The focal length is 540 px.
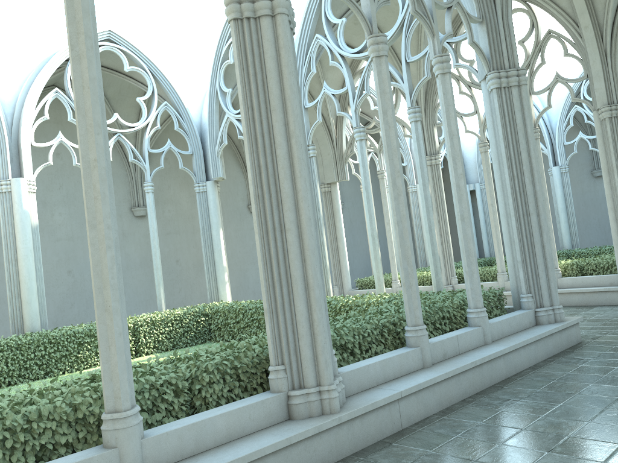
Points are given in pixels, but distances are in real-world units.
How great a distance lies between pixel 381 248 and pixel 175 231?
417 inches

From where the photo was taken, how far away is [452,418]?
5056 millimetres

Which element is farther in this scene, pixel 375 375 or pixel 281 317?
pixel 375 375

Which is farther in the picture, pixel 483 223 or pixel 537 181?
pixel 483 223

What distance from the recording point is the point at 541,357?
6907 mm

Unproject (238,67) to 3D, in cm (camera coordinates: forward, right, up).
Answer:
(465, -62, 143)

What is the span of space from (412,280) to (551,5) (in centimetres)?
863

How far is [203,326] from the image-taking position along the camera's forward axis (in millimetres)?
12435

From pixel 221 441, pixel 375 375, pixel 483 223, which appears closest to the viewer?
pixel 221 441

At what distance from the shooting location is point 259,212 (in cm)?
458

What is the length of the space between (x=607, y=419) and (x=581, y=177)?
21.7 metres

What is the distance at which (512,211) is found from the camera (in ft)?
25.3

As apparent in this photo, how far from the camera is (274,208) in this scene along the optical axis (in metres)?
4.58

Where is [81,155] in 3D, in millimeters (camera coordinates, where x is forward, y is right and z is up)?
(3649, -1553, 521)

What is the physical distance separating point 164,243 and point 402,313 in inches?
498

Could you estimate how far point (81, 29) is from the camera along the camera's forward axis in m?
3.70

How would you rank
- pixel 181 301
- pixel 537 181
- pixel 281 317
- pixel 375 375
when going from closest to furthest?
pixel 281 317 < pixel 375 375 < pixel 537 181 < pixel 181 301

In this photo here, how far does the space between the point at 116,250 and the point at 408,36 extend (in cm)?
716

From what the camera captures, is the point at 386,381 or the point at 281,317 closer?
the point at 281,317

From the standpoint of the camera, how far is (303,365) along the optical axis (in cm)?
451

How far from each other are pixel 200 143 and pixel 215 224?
220cm

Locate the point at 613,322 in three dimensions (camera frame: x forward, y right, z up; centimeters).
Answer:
(899, 511, -154)

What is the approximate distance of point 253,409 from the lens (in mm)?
4230
